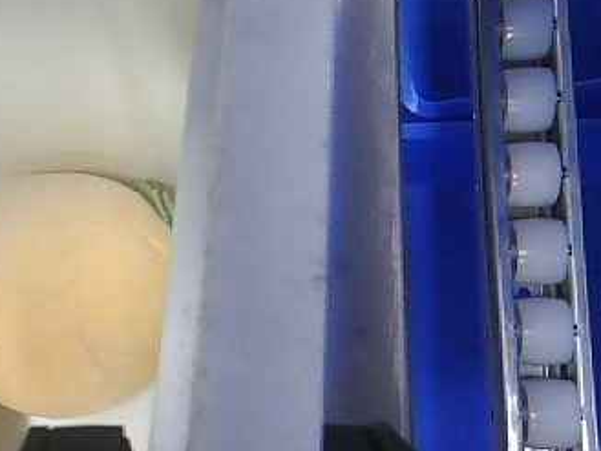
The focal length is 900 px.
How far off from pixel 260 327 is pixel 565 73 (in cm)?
35.9

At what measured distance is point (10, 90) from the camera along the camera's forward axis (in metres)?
0.279

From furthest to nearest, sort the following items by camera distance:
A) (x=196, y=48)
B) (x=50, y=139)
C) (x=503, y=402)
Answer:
1. (x=503, y=402)
2. (x=50, y=139)
3. (x=196, y=48)

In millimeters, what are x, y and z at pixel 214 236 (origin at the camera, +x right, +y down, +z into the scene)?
(-10, 1, 103)

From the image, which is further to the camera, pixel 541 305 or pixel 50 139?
pixel 541 305

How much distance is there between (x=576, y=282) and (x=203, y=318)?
1.119 ft

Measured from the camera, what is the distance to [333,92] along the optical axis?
11.4 cm

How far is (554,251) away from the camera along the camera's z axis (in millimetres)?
413

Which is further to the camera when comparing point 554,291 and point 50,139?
point 554,291

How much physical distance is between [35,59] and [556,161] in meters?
0.247

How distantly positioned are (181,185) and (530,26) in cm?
35.0

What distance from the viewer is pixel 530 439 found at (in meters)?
0.393

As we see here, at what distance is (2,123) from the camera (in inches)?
11.50

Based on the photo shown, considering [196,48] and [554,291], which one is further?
[554,291]

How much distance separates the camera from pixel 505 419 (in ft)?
1.294

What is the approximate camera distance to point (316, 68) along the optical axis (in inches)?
4.53

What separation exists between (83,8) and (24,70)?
3.4 cm

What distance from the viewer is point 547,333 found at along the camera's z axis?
15.92 inches

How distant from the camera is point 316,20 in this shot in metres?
0.117

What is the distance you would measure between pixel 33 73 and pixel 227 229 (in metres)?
0.191

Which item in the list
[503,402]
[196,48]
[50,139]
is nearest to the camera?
[196,48]

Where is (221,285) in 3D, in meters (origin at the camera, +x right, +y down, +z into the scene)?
(-0.009, 0.007, 0.101)

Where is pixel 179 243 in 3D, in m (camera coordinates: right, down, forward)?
(-0.015, 0.002, 0.112)
